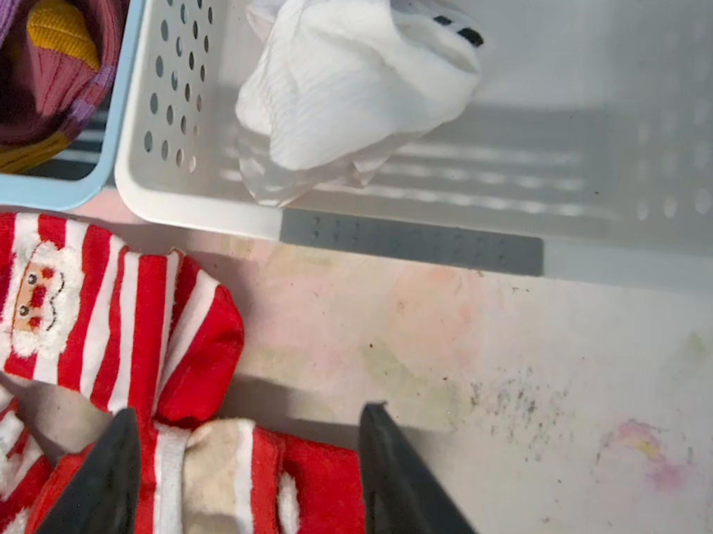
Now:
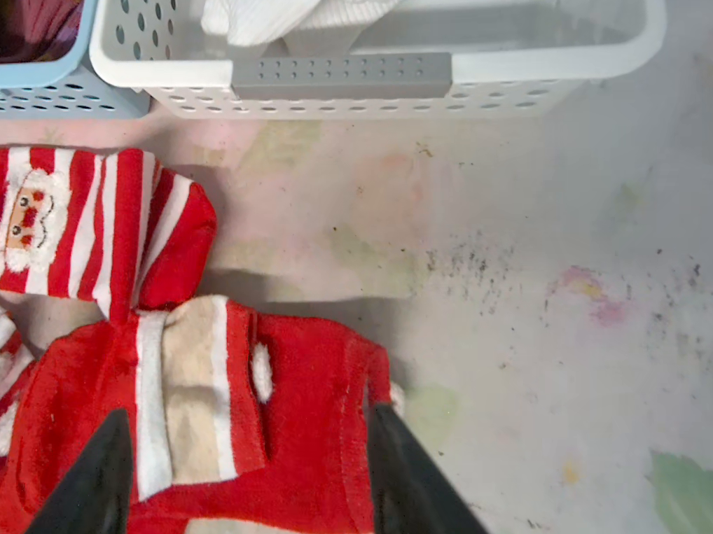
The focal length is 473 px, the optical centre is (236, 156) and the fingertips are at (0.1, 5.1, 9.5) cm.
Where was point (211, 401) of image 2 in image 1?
out of view
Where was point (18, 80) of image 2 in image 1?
[31, 197]
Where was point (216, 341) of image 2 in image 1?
[240, 468]
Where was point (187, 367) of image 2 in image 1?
[208, 493]
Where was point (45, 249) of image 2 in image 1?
[55, 334]
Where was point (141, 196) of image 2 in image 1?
[164, 306]
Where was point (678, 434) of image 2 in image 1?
out of view
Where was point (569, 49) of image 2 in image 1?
[681, 252]
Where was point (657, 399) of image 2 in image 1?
out of view
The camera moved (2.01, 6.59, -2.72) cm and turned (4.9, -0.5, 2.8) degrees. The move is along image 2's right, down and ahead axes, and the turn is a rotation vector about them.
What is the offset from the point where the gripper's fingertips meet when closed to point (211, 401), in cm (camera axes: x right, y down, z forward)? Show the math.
Same point in image 1: out of view, so can't triangulate
Estimated depth: about 21.8 cm
Right of the camera: about -1.2 cm
Down from the camera: about 10.5 cm
Offset = (right, down, depth) - fingertips = (-1.2, 10.5, 21.8) - (0.1, 5.1, 9.5) = (-1.3, 5.4, 12.3) cm
Between the fingers? no
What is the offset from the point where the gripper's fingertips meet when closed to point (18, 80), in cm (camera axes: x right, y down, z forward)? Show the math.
Same point in image 1: (31, 197)
Lens distortion: small
With the camera's turn undone = (31, 197) rotated by (-4.9, 0.5, -2.8) degrees = (37, 248)
Disparity in y = 248 - 80 = 168 px
Pixels from centre = 248 - 156 = 92 px
Depth = (focal length * move down - pixels from centre * move ahead) / disparity = (473 * 6.59 - 92 * (-2.72)) / 168 = (3117.07 - (-250.24)) / 168 = 3367.31 / 168 = 20.0 cm
Right of the camera: about -9.3 cm
Down from the camera: about -3.0 cm
Offset = (right, down, depth) - fingertips = (-9.3, -3.0, 20.0) - (0.1, 5.1, 9.5) = (-9.4, -8.1, 10.5) cm
Between the fingers? no
